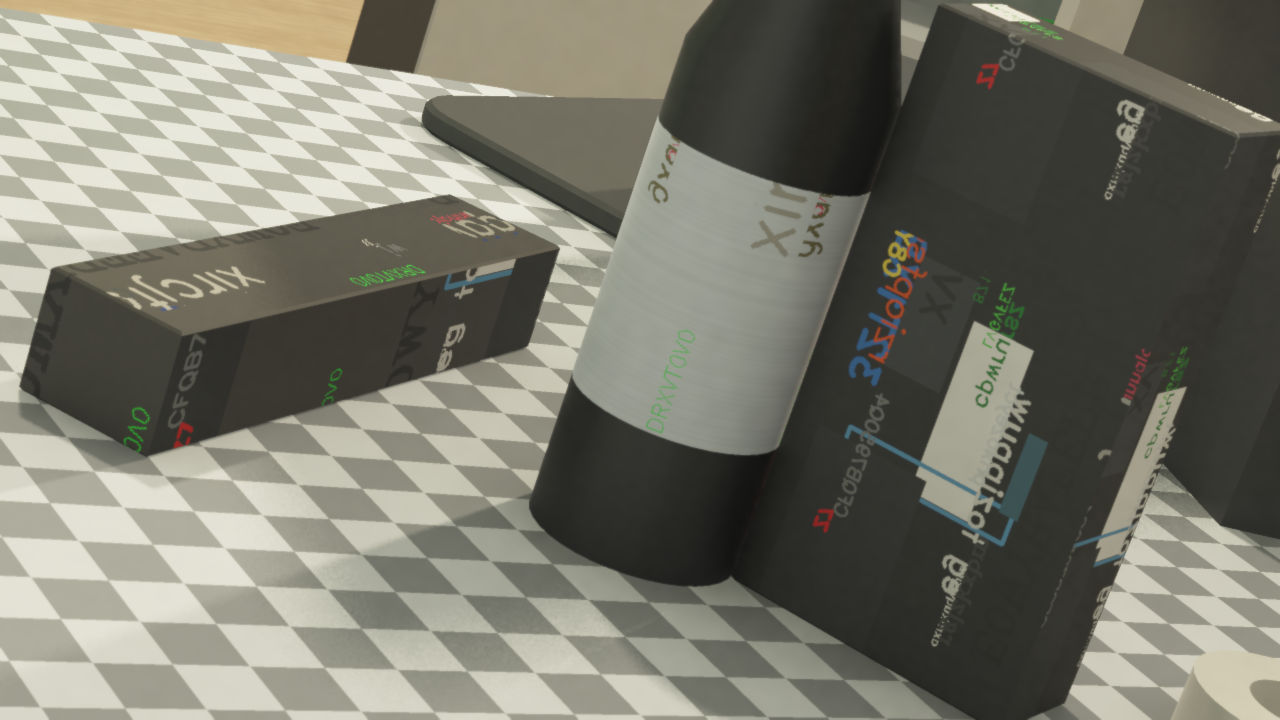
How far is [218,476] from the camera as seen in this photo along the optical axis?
76.1 cm

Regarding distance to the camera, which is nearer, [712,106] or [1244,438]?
[712,106]

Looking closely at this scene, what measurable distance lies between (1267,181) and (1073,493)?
9.3 centimetres

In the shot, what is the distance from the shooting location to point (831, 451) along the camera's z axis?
787mm

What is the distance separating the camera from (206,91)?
3.595 feet

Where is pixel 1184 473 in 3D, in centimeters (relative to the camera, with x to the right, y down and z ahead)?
(19.0, 4.0, 102.6)

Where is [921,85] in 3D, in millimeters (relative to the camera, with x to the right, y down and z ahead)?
(73, -71, 762)

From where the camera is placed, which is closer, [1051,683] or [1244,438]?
[1051,683]

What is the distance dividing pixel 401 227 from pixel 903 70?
4.928 ft

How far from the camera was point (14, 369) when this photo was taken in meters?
0.785

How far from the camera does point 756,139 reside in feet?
2.460

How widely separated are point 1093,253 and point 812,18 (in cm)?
9.3

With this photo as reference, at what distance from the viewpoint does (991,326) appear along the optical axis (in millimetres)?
757

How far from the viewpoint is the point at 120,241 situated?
2.979ft

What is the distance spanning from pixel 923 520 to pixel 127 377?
8.28 inches

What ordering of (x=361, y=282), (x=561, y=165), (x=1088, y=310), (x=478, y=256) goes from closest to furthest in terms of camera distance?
(x=1088, y=310) → (x=361, y=282) → (x=478, y=256) → (x=561, y=165)

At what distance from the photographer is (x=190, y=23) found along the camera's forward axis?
4702 mm
